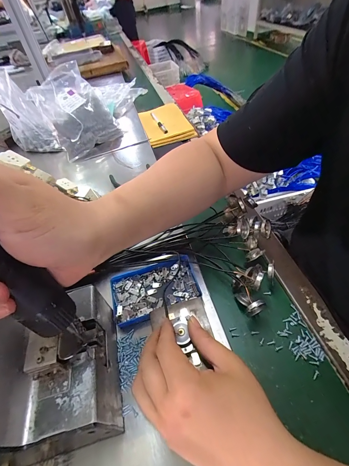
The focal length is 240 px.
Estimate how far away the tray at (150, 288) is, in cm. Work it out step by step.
Opposite edges: (112, 304), (194, 278)
True span parallel to the image plane ≈ 11.7 cm
Span in the image = √((194 − 112)² + (304 − 278)²) = 86 px
Depth = focal length × true span / span in the image = 240 × 11.7 / 86 = 32.7 cm
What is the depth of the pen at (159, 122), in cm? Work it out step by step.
Opposite edges: (151, 112), (166, 133)
True span parallel to the image plane ≈ 7.7 cm
Span in the image = √((166 − 151)² + (133 − 112)²) = 26 px
Depth = focal length × true span / span in the image = 240 × 7.7 / 26 = 71.1 cm
